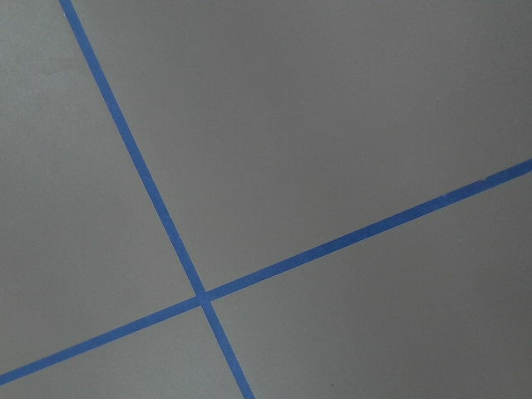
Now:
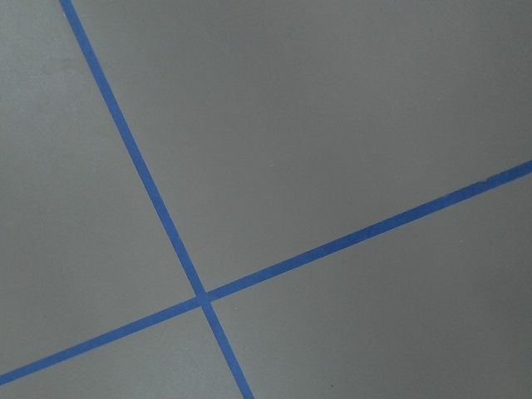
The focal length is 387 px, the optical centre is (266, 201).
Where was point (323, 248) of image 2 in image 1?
[323, 247]
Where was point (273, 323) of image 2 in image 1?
[273, 323]
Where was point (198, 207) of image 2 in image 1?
[198, 207]
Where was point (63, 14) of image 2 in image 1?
[63, 14]
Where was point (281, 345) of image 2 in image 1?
[281, 344]
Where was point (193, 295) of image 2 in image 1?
[193, 295]
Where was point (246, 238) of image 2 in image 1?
[246, 237]
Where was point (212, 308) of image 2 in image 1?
[212, 308]
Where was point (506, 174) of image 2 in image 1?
[505, 173]
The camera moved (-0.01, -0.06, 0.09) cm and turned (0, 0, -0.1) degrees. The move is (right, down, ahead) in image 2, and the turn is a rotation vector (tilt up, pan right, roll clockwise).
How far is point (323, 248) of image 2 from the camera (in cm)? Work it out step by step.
In image 1: (323, 247)
Lens distortion: small
With the camera's turn undone = (323, 247) rotated by (0, 0, 0.1) degrees = (323, 247)
Shift in y = 247 - 248 = -1 px, too small to triangulate
Estimated depth ~ 34.8 cm
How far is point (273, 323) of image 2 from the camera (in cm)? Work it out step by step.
In image 1: (273, 323)
Lens distortion: small
With the camera's turn undone = (273, 323) rotated by (0, 0, 0.1) degrees = (273, 323)
Shift in x = 273 - 273 = 0 px, too small to triangulate
Estimated depth ~ 36.2 cm
